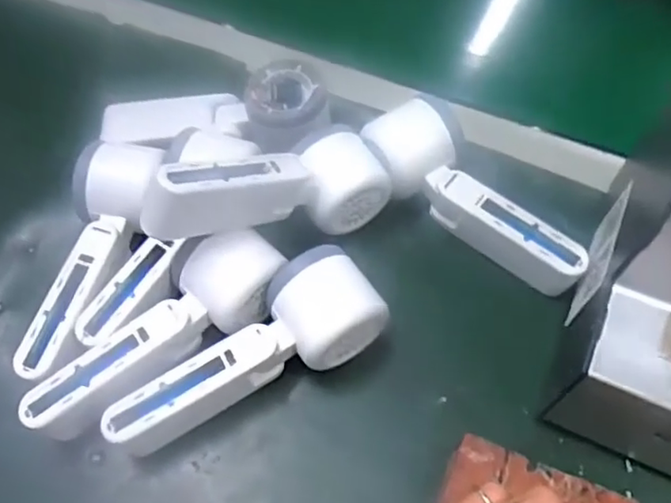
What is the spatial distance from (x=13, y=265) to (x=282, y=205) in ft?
0.611

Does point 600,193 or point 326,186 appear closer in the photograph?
point 326,186

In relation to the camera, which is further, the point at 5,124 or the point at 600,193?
the point at 5,124

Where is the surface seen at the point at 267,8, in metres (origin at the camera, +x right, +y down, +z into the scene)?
(-0.097, -0.347, 0.864)

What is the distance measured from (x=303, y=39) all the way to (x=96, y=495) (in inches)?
28.15

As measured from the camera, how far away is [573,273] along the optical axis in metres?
0.368

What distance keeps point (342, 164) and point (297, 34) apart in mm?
559

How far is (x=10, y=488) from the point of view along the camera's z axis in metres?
0.325

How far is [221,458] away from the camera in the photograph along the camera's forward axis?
13.67 inches

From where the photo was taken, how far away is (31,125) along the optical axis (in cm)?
64.8

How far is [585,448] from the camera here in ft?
1.152

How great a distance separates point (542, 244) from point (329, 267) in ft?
0.432

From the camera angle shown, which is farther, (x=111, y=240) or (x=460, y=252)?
(x=460, y=252)

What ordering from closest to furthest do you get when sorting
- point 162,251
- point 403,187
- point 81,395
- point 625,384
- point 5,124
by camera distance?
point 625,384
point 81,395
point 162,251
point 403,187
point 5,124

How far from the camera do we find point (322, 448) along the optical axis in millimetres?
346

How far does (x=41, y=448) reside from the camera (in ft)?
1.113

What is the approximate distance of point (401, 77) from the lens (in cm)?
91.2

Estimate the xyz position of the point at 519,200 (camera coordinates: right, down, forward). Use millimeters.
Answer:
(131, -36, 440)

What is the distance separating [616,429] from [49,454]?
1.057 ft

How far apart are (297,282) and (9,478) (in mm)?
191

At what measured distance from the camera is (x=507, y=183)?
0.439 metres

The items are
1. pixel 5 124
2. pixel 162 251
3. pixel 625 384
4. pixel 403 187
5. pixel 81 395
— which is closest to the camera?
pixel 625 384

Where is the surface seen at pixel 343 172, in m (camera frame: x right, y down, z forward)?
(0.005, -0.050, 0.387)
